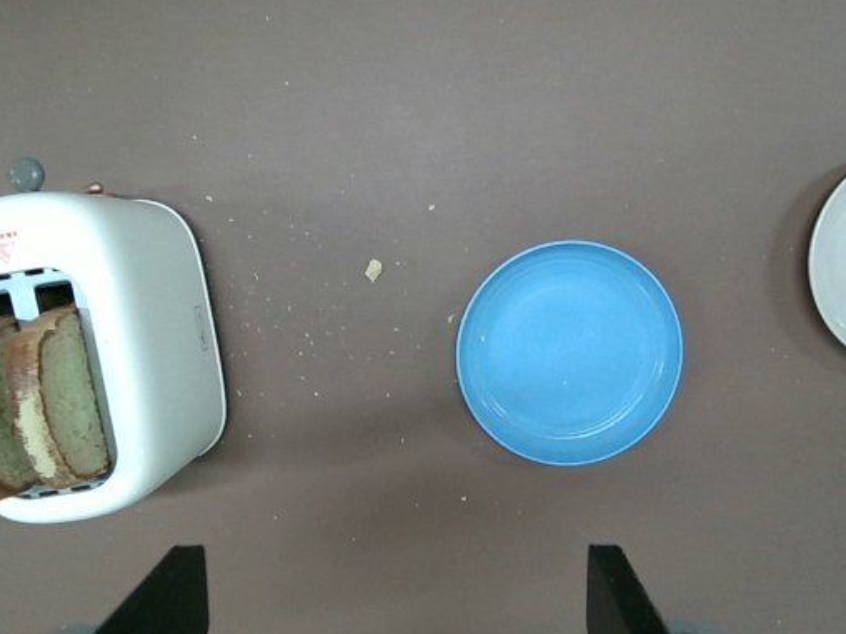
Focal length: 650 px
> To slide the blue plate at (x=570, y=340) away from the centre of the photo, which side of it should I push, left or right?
left
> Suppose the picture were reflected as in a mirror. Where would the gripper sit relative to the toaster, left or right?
left
